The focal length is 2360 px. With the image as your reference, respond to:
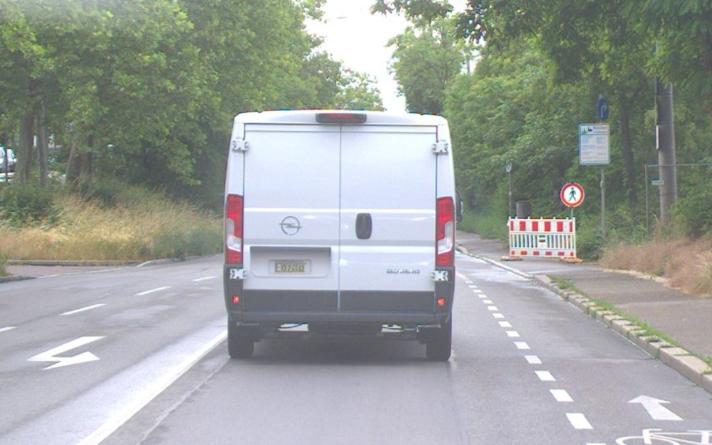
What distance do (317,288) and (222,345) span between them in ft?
8.98

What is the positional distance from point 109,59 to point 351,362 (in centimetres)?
4034

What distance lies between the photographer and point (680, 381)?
1878 cm

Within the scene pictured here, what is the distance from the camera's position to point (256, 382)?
59.8 ft

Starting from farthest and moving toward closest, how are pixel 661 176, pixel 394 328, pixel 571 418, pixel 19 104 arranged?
pixel 19 104 → pixel 661 176 → pixel 394 328 → pixel 571 418

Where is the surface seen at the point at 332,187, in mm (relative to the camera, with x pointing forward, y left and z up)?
(19940, 199, 295)

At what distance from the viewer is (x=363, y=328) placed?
2011 cm

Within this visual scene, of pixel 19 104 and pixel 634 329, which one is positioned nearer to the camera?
pixel 634 329

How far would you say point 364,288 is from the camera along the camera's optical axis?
19.9 meters

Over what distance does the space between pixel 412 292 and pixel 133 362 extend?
2.62 metres

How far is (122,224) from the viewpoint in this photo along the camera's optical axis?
56907 millimetres

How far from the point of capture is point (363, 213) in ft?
65.5

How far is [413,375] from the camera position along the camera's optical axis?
63.6ft

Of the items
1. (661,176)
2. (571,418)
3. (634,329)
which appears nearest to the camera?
(571,418)

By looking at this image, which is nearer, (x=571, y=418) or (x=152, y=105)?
(x=571, y=418)

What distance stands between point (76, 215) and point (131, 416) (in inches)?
1704

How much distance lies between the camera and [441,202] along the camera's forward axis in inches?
785

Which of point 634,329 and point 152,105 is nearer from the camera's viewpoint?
point 634,329

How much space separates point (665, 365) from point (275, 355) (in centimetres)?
350

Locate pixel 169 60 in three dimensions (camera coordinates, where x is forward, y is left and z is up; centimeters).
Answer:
(5983, 471, 407)

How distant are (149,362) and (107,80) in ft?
127

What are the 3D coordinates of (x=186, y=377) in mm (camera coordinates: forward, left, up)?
(18834, 1351, -1231)

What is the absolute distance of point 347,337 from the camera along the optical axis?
20.8m
